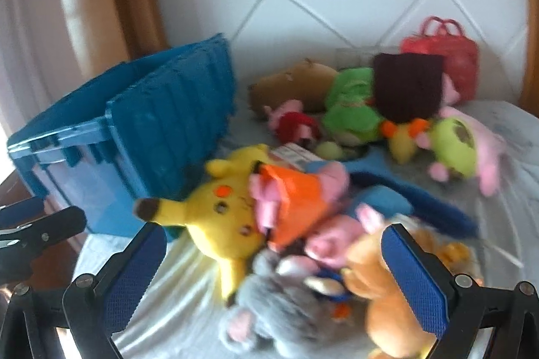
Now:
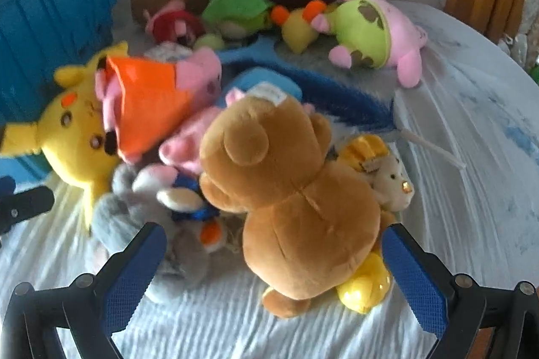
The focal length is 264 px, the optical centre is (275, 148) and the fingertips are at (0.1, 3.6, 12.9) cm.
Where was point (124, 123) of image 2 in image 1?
[284, 225]
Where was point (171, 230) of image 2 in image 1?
[316, 307]
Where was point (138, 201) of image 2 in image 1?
[289, 283]
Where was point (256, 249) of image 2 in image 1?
[379, 322]
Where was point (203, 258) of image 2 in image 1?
[331, 328]
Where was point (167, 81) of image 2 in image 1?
[315, 193]
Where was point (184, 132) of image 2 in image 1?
[324, 235]
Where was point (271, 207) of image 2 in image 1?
[396, 295]
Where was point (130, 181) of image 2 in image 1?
[274, 266]
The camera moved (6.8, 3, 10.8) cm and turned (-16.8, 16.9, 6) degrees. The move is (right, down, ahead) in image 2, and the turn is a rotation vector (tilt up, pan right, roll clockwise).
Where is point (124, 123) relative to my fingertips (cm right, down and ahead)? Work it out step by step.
In image 1: (284, 225)
Lens distortion: too large to triangulate
Estimated depth ≈ 24.3 cm
Right of the camera ≈ -15.8 cm
Down from the camera ≈ -2.5 cm
From the fingertips = (right, down, depth) − fingertips = (-15.8, -2.5, 24.3) − (0.1, 3.6, 12.9) = (-15.9, -6.1, 11.4) cm
Between the fingers? no
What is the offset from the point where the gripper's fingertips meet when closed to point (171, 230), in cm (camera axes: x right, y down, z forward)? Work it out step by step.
In image 1: (316, 307)
Lens distortion: too large to triangulate
Estimated depth ≈ 20.9 cm
Right of the camera ≈ -9.0 cm
Down from the camera ≈ 7.2 cm
From the fingertips = (right, down, depth) − fingertips = (-9.0, 7.2, 20.9) − (0.1, 3.6, 12.9) = (-9.1, 3.6, 8.0) cm
Between the fingers? no
